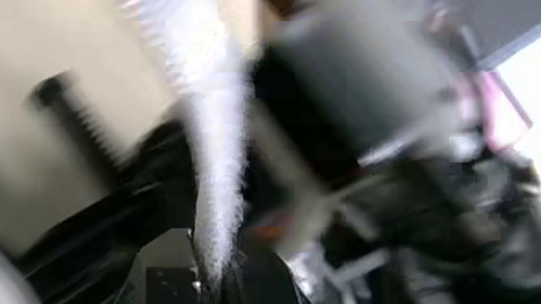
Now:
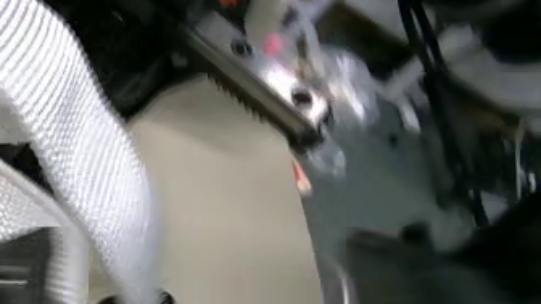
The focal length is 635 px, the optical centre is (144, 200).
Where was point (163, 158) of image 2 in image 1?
out of view
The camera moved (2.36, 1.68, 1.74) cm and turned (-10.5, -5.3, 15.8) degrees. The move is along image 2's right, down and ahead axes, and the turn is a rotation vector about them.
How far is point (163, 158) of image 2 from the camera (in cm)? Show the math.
Match in image 1: out of view, so can't triangulate
Estimated depth ≈ 23.3 cm
